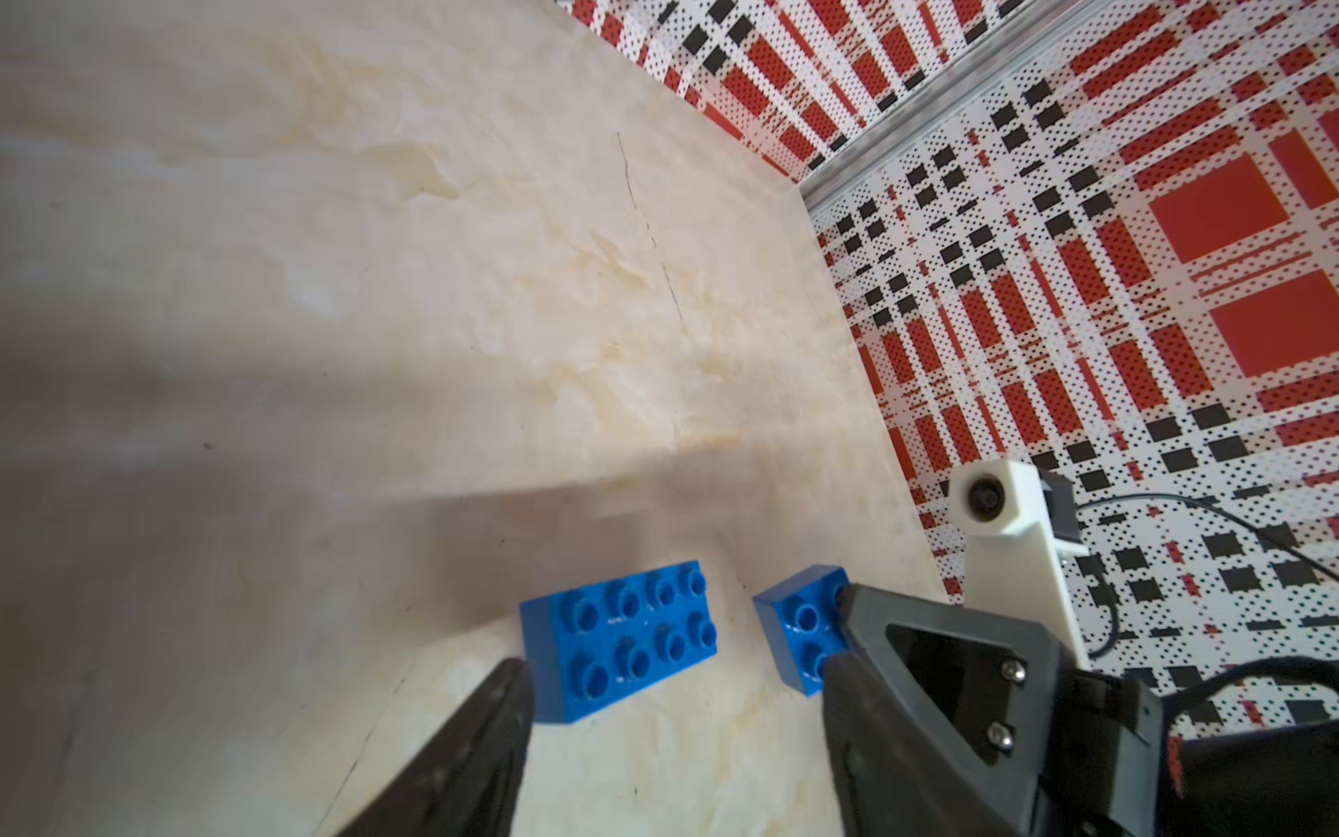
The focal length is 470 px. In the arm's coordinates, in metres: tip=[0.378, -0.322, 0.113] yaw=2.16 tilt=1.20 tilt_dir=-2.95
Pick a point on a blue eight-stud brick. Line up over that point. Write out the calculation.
Blue eight-stud brick: pixel (622, 638)
Where the gripper would land: (542, 692)
Gap right in the image: about 0.023 m
Gap up in the image: about 0.015 m
Image right, in the arm's axes = (cos(yaw), sin(yaw)) = (cos(2.16), sin(2.16)) = (-0.556, 0.831)
Image up, in the arm's axes = (-sin(yaw), cos(yaw)) = (-0.831, -0.556)
Move = gap right * image right + gap up * image up = 0.023 * (-0.556, 0.831) + 0.015 * (-0.831, -0.556) = (-0.025, 0.011) m
Target = tip + move = (0.378, -0.322) + (-0.025, 0.011) = (0.353, -0.311) m
Length of the move = sqrt((-0.025)^2 + 0.011^2) = 0.027 m
Lined up already (within 0.02 m)? 0.027 >= 0.02, so no
